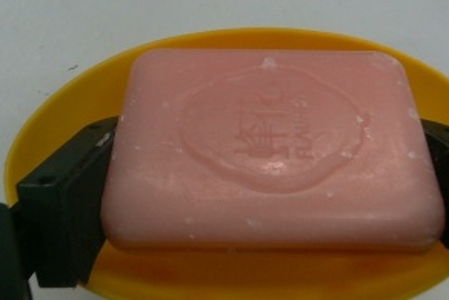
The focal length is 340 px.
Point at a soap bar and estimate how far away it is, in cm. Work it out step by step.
Pixel: (271, 153)
Edges: (114, 148), (427, 150)
Apparent size = √((427 - 114)² + (150 - 148)²) = 313 px
True size ≈ 6.6 cm
Depth = focal length · true size / apparent size = 340 · 6.6 / 313 = 7.2 cm
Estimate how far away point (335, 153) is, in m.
0.068
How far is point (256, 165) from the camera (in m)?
0.066
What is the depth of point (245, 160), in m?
0.067
